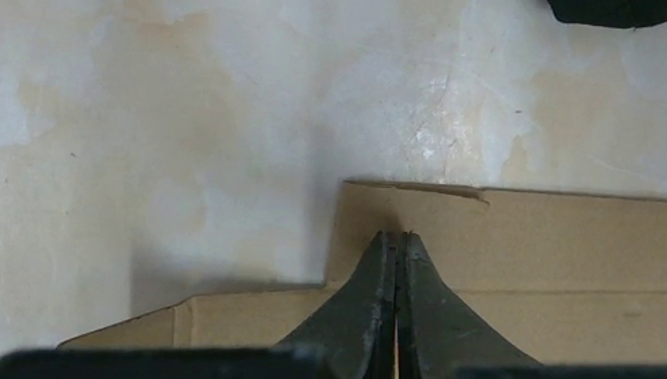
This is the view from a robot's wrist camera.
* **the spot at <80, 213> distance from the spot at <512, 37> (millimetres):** 112
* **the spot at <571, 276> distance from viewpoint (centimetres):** 17
